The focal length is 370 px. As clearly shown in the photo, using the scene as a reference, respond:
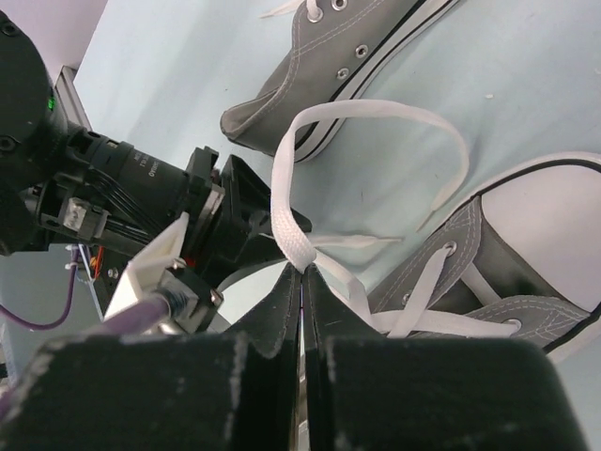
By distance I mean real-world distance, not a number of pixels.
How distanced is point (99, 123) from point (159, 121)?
6.73 inches

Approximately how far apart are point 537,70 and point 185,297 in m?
0.220

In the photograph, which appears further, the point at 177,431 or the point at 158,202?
the point at 158,202

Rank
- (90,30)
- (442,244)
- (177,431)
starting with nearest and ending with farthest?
(177,431)
(442,244)
(90,30)

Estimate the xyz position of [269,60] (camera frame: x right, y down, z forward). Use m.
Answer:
(-0.032, -0.152, 0.332)

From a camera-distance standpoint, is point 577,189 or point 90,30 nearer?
point 577,189

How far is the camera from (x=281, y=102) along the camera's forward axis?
23.7cm

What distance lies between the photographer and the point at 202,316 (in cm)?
12.6

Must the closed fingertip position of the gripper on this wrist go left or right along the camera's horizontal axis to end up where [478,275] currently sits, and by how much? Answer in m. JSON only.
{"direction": "right", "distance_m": 0.087}

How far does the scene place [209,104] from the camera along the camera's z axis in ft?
1.256

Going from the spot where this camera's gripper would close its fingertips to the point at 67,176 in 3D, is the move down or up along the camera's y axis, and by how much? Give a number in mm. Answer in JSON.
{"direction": "up", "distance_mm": 41}

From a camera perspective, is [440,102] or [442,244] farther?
[440,102]

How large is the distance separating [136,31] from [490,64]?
465 mm

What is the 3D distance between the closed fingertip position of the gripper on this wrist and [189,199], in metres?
0.070

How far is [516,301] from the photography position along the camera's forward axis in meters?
0.168

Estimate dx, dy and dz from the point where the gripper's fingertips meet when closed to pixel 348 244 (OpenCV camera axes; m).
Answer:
(0.034, -0.004, 0.125)

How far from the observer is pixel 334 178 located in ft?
0.937

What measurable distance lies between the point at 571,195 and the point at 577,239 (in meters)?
0.019

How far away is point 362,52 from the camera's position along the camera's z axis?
0.226 meters

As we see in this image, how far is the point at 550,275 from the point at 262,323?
145mm

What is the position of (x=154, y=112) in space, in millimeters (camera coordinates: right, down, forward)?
(-186, -142, 451)

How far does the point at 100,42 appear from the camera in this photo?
558 mm

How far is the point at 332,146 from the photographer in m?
0.288

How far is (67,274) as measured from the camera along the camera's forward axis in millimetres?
584

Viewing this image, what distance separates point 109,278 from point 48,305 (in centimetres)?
25.1

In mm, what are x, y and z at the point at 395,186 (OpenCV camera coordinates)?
(63, -29, 255)

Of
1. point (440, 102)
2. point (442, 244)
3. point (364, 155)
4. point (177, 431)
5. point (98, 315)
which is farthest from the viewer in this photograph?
point (98, 315)
